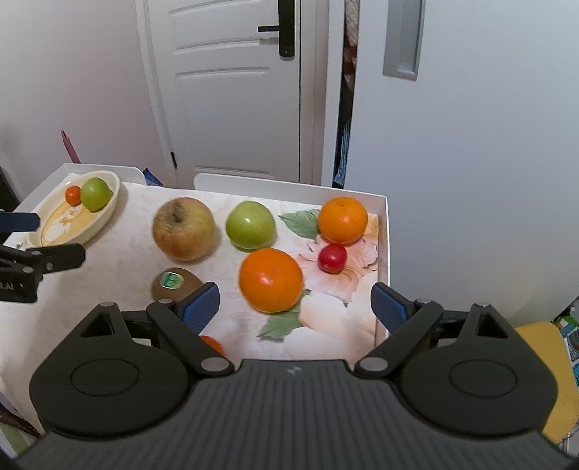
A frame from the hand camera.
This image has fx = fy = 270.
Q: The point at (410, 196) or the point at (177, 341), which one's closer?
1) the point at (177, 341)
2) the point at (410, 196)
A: 1
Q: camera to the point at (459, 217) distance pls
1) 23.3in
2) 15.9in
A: 2
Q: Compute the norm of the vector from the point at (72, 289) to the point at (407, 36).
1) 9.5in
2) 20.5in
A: 2
